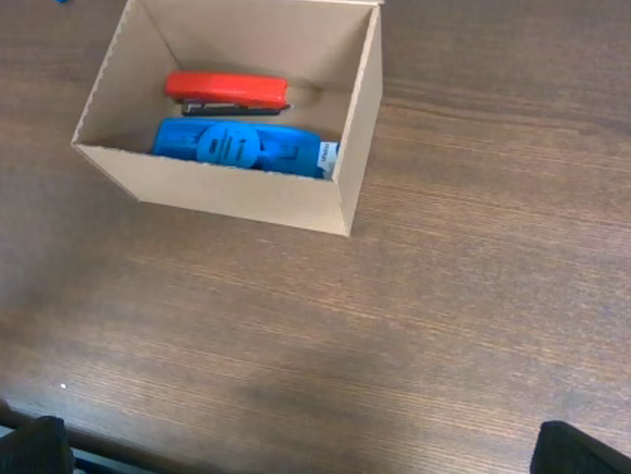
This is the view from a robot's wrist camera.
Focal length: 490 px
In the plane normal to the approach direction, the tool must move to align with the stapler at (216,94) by 7.6 cm to the left and 3.1 cm up.
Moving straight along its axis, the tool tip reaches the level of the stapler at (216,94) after 35.5 cm.
